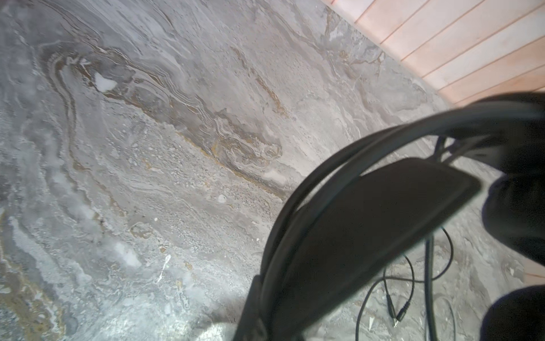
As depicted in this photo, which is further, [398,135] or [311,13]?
[311,13]

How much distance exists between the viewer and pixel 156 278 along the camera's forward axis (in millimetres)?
212

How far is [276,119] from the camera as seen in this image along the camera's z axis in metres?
0.289

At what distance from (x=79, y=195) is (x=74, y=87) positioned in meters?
0.108

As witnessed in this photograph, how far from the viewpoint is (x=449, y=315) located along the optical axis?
385mm

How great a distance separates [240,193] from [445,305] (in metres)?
0.472

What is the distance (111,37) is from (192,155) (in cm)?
15.6

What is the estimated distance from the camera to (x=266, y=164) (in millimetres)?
275

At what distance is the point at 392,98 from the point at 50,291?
0.572 meters

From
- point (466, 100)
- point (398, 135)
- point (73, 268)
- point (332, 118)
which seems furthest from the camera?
point (466, 100)

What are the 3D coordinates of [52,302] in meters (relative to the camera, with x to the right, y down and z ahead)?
(-0.203, 0.112, 0.180)

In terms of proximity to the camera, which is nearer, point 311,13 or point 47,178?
point 47,178

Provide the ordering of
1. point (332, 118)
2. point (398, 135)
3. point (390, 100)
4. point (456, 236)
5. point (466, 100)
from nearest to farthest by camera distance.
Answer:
point (398, 135)
point (332, 118)
point (390, 100)
point (456, 236)
point (466, 100)

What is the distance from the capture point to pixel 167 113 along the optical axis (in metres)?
0.235

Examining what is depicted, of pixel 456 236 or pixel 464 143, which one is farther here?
pixel 456 236

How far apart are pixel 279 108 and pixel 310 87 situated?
0.073m

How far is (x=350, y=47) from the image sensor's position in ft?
1.202

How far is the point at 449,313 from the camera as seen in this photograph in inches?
15.18

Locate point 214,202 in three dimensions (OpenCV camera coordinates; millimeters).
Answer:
(-66, 32, 243)

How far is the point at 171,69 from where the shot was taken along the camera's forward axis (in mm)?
243

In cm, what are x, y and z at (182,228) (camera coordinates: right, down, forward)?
(-10.0, 5.9, 22.7)

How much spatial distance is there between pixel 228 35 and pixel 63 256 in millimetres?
312

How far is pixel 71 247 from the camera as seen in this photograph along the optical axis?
189mm
